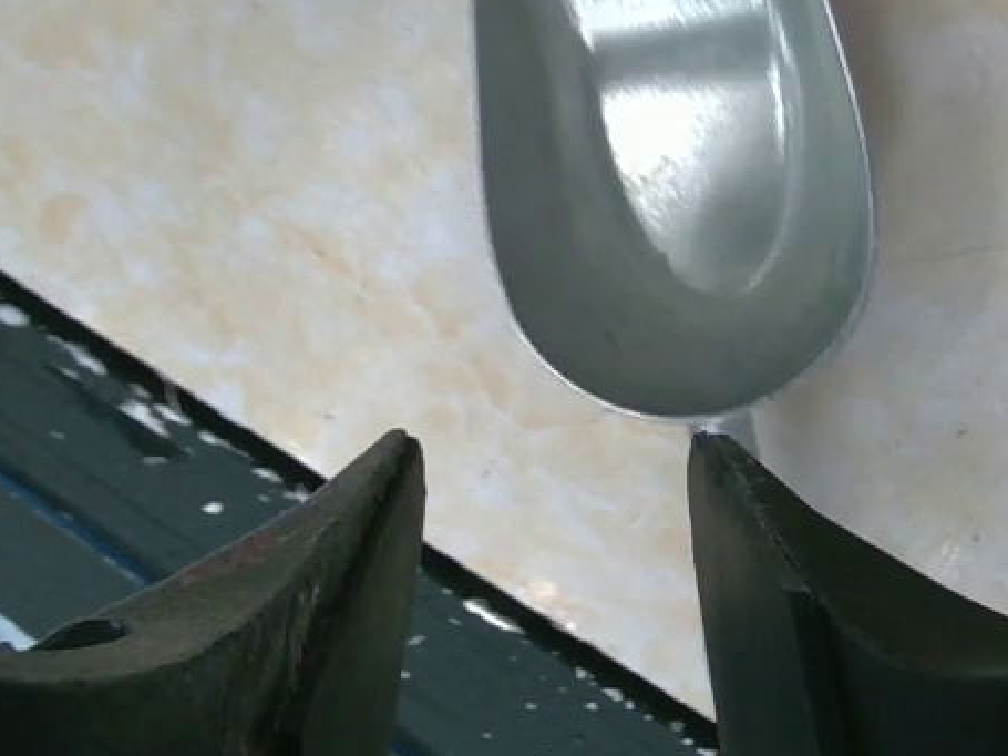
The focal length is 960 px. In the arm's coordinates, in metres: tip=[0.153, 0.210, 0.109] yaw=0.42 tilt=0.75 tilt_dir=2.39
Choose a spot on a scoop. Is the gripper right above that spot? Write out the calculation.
Scoop: pixel (667, 116)
Spot straight below the gripper: (674, 360)
Gap right in the image ≈ -0.008 m
Gap up in the image ≈ 0.054 m
Image right, in the arm's axes = (cos(yaw), sin(yaw)) = (cos(0.42), sin(0.42)) = (0.913, 0.408)
Image up, in the arm's axes = (-sin(yaw), cos(yaw)) = (-0.408, 0.913)
Move = gap right × image right + gap up × image up = -0.008 × (0.913, 0.408) + 0.054 × (-0.408, 0.913) = (-0.029, 0.046) m
New position = tip + move = (0.153, 0.210) + (-0.029, 0.046) = (0.124, 0.256) m
Length of the move = √((-0.029)² + 0.046²) = 0.054 m
Lined up (within 0.02 m)? 0.054 ≥ 0.02, so no
